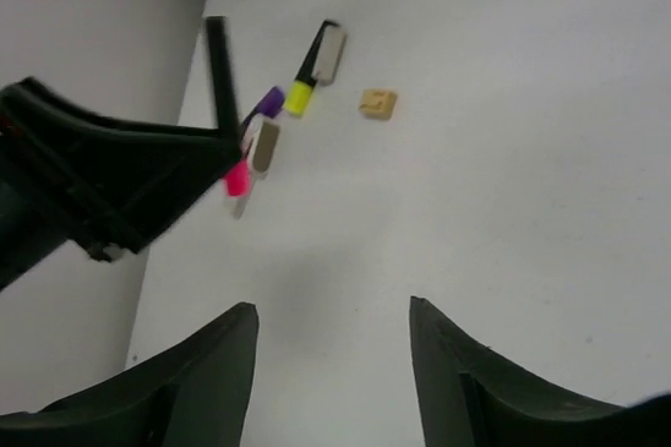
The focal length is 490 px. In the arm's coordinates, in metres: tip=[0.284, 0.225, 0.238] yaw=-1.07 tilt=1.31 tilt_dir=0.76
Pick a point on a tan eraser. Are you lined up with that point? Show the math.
Tan eraser: pixel (336, 36)
Where the gripper would land if lowered vertically: (587, 356)
Offset right in the image: about -0.181 m
Offset up in the image: about 0.337 m
Image right, in the arm's axes = (cos(yaw), sin(yaw)) = (cos(-1.07), sin(-1.07)) = (0.480, -0.877)
Image up, in the arm's axes = (-sin(yaw), cos(yaw)) = (0.877, 0.480)
Move = offset right * image right + offset up * image up = -0.181 * (0.480, -0.877) + 0.337 * (0.877, 0.480) = (0.209, 0.320) m
Goal = tip + move = (0.284, 0.225) + (0.209, 0.320) = (0.493, 0.545) m
Distance to move = sqrt(0.209^2 + 0.320^2) = 0.382 m
Lined up (within 0.02 m)? 0.382 >= 0.02, so no
